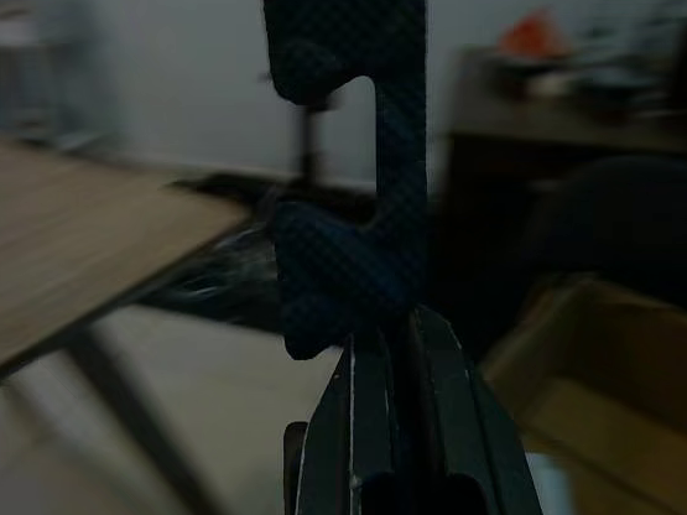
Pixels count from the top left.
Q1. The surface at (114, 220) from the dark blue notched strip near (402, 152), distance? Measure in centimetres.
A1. My estimate is 42.4 cm.

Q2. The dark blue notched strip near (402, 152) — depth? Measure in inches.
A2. Roughly 3.4 in.

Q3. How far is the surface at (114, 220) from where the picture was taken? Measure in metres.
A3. 0.453 m or so.

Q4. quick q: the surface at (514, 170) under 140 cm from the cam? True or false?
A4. true

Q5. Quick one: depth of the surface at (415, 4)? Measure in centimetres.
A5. Roughly 8.4 cm.

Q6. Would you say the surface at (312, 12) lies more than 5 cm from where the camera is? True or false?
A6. true

